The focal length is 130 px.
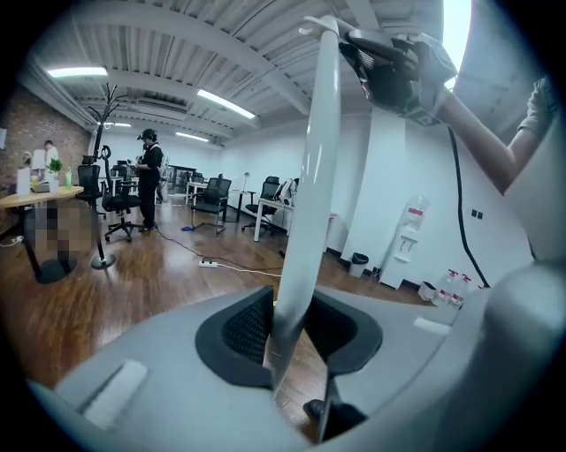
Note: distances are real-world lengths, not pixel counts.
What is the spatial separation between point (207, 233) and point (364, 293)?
8.311ft

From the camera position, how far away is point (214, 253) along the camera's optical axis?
5.251 ft

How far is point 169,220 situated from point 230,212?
193.7cm

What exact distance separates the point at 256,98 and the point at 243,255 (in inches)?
134.72

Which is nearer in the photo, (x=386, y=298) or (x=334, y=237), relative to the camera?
(x=386, y=298)

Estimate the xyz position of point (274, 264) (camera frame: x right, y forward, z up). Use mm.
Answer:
(-122, 1691, -563)

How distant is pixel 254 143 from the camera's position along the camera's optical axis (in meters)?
3.70

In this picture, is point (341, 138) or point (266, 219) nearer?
point (341, 138)

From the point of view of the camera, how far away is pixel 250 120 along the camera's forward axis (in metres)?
3.21

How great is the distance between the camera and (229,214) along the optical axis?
3.72 m

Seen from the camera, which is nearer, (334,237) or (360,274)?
(360,274)

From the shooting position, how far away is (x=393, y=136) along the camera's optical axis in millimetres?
1410

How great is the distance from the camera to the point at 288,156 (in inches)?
114.47

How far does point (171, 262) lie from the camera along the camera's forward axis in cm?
117.3

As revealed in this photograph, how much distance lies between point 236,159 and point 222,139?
197.0 centimetres

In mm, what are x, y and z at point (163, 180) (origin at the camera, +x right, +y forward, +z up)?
(-1994, 1709, 678)

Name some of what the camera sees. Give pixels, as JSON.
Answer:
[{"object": "handle", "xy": [304, 203]}, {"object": "person", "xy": [149, 182]}]

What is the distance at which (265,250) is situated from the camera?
2.06 meters
